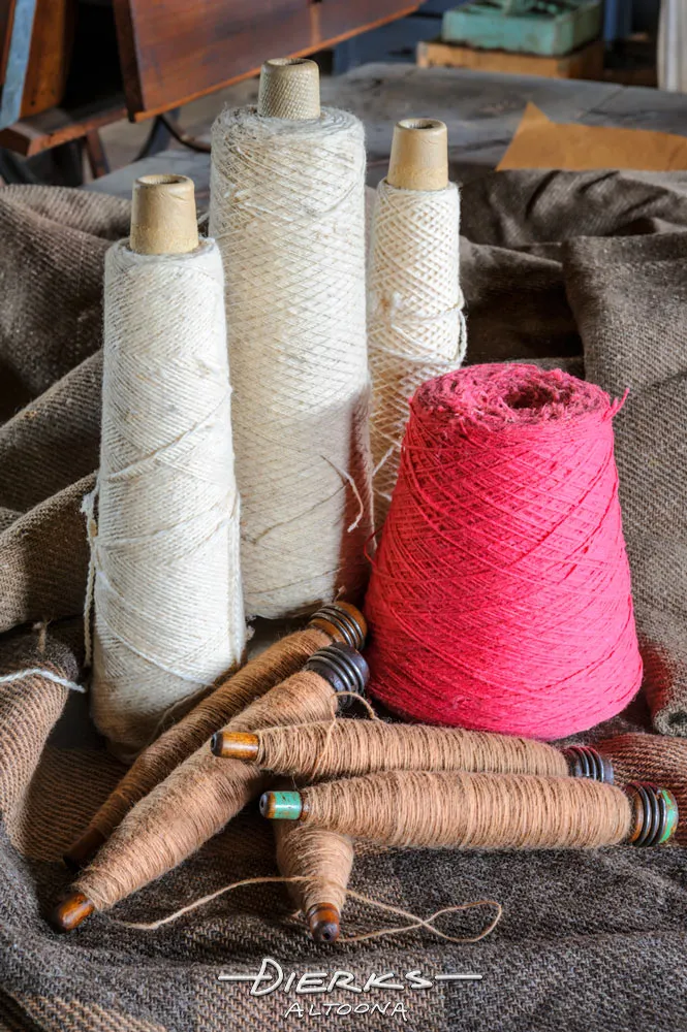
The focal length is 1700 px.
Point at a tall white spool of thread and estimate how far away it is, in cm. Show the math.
Position in the image: (163, 473)
Edges: (143, 745), (172, 175)
Size in pixels = √((172 − 143)² + (745 − 175)²) = 571 px
True size ≈ 27.6 cm
Depth = focal length × true size ÷ size in pixels = 1700 × 27.6 ÷ 571 = 82.2 cm
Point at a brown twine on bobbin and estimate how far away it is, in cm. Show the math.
Position in the image: (480, 811)
Edges: (260, 805), (676, 817)
Size in pixels = √((676 − 260)² + (817 − 805)²) = 416 px
True size ≈ 19.3 cm
Depth = focal length × true size ÷ size in pixels = 1700 × 19.3 ÷ 416 = 78.9 cm
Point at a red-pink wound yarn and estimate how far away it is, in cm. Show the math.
Position in the image: (504, 559)
Edges: (501, 730), (507, 364)
Size in pixels = √((507 − 501)² + (730 − 364)²) = 366 px
True size ≈ 17.9 cm
Depth = focal length × true size ÷ size in pixels = 1700 × 17.9 ÷ 366 = 83.1 cm
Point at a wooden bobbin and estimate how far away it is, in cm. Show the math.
Position in the image: (641, 797)
Edges: (259, 806), (678, 815)
Size in pixels = √((678 − 259)² + (815 − 806)²) = 419 px
True size ≈ 20.0 cm
Depth = focal length × true size ÷ size in pixels = 1700 × 20.0 ÷ 419 = 81.1 cm
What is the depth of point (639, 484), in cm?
99.5
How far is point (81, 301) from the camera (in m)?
1.095
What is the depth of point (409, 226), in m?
0.903
